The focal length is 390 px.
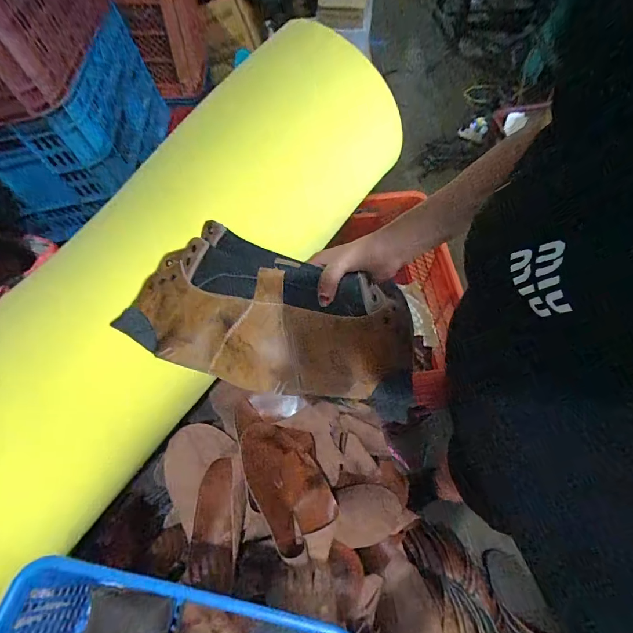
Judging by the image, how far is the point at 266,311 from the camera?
0.422 meters

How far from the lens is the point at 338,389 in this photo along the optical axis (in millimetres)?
410

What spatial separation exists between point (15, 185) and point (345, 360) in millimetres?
918

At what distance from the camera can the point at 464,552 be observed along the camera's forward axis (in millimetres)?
1092

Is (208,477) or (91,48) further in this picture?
(91,48)

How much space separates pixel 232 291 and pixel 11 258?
91.6 cm

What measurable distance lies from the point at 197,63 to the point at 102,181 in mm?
530

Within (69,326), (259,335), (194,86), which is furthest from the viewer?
(194,86)

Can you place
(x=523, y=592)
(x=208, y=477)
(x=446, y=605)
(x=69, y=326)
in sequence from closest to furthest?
(x=208, y=477) → (x=69, y=326) → (x=446, y=605) → (x=523, y=592)

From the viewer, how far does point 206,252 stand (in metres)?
0.458

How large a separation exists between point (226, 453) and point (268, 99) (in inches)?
22.13

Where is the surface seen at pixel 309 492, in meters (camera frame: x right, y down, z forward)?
(-0.012, 0.314, 0.703)

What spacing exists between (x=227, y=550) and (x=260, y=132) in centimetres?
65.5

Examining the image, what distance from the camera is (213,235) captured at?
0.488 metres

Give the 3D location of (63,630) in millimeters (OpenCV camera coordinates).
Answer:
(-338, 420, 525)

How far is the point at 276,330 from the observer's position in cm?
41.7

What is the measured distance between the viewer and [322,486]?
71.9cm

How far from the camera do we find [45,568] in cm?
46.6

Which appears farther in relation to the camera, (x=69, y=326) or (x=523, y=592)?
(x=523, y=592)

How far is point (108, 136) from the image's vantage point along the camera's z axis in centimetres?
89.6

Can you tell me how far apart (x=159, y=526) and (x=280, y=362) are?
54.9 centimetres

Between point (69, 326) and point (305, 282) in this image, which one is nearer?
point (305, 282)

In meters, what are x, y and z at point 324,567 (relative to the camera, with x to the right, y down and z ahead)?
(0.014, 0.428, 0.672)
